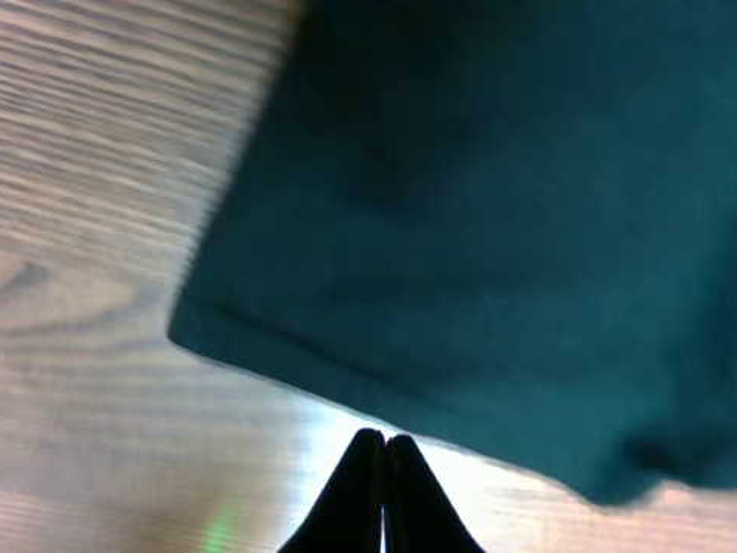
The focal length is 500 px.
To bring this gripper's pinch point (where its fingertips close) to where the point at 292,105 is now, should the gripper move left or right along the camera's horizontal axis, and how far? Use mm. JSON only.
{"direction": "left", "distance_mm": 19}

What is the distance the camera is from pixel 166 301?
14.3 centimetres

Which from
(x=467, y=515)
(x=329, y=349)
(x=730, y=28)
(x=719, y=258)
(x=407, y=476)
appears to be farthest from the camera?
(x=467, y=515)

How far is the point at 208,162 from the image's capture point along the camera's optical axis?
0.119 meters

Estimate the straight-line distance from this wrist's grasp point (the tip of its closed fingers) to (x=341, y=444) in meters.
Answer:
0.078

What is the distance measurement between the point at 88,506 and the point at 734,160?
0.246 m

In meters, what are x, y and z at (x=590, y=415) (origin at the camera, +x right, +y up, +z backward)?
(0.069, -0.043, -0.151)

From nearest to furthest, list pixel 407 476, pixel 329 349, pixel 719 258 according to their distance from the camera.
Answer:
pixel 407 476 < pixel 719 258 < pixel 329 349

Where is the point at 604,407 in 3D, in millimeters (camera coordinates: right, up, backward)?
(72, -40, -149)

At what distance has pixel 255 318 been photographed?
143 millimetres

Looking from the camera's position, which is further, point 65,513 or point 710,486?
point 65,513

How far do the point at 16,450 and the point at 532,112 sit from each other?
0.686 ft

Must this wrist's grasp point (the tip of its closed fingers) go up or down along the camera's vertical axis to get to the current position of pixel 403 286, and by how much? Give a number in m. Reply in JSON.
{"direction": "up", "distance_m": 0.031}

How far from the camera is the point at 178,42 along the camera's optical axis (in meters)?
0.105

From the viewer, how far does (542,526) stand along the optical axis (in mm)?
185

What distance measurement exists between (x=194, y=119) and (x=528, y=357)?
0.107 meters

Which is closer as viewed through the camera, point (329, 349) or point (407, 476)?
point (407, 476)

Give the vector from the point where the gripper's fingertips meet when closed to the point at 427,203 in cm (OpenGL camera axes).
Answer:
(1.1, 5.1, -2.3)

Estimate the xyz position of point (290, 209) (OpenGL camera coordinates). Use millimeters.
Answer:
(-19, 16, -123)

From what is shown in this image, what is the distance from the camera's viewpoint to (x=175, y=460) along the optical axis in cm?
18.2

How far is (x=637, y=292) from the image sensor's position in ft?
0.414

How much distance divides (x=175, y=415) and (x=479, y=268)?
0.370 ft

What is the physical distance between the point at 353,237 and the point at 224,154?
0.118 feet

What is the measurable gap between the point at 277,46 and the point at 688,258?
108 millimetres

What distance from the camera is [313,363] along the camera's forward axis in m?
0.150

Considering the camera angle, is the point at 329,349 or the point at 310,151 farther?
the point at 329,349

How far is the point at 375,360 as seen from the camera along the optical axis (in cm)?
14.7
